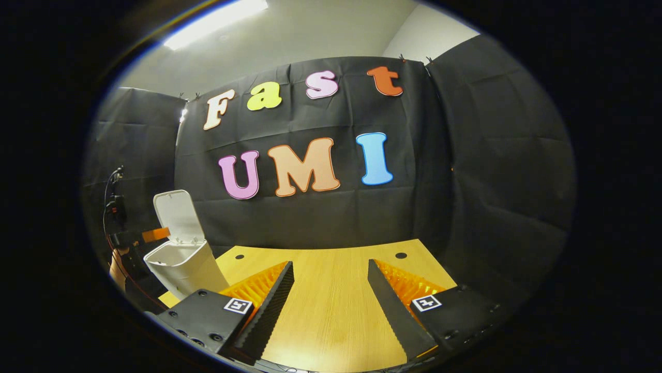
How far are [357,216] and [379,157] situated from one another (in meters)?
0.42

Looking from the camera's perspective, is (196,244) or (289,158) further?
(289,158)

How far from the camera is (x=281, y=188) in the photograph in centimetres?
101.3

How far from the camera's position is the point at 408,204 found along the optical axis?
948 millimetres

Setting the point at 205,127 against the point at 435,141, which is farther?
the point at 205,127

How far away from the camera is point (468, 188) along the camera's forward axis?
2.463 feet

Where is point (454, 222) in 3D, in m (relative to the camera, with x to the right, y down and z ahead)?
(0.877, 0.151, 0.913)

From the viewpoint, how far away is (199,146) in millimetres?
1019

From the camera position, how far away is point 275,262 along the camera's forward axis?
0.90 meters

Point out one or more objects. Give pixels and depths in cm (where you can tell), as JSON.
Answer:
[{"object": "bin", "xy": [184, 264]}, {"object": "desktop", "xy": [331, 311], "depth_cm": 48.2}]

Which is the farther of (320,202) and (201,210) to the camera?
(201,210)

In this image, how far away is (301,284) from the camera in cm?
67.8

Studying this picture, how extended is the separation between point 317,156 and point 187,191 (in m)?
1.17

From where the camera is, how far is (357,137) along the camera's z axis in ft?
2.98

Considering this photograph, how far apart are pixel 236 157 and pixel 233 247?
769mm

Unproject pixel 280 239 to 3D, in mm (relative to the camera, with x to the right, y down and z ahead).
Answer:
(-301, 272, 1086)

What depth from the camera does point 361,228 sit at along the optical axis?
1007mm

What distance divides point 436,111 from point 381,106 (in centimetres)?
41.0
